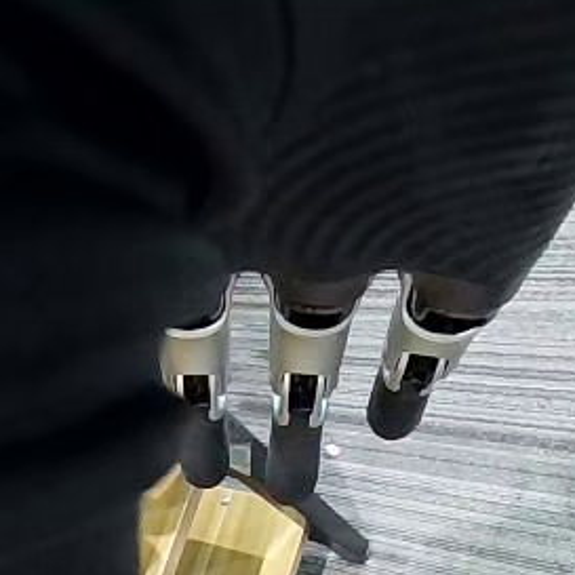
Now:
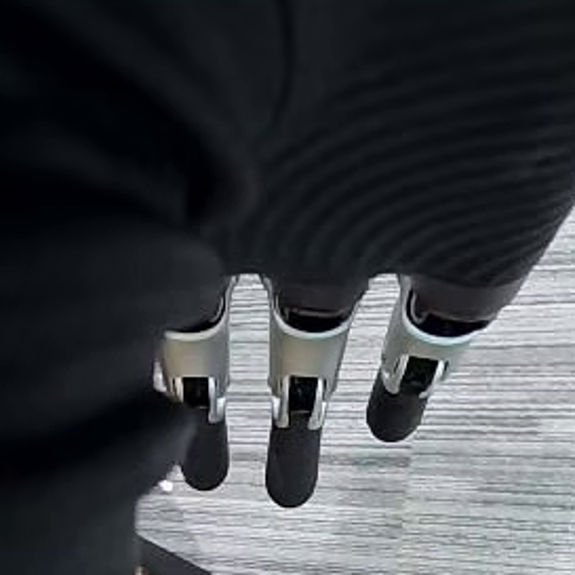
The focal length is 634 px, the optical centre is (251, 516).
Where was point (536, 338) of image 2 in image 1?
out of view
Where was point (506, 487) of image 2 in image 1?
out of view
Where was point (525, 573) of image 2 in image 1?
out of view
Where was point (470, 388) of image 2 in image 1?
out of view
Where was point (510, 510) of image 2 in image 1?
out of view
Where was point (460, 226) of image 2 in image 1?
on the gripper
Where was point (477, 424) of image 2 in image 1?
out of view
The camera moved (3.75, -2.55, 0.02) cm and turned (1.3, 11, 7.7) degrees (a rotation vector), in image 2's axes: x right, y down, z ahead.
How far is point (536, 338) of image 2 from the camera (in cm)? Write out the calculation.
Match in image 1: out of view, so can't triangulate
Estimated depth ≈ 59.2 cm
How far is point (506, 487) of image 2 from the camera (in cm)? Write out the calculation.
Match in image 1: out of view, so can't triangulate
Estimated depth ≈ 56.6 cm
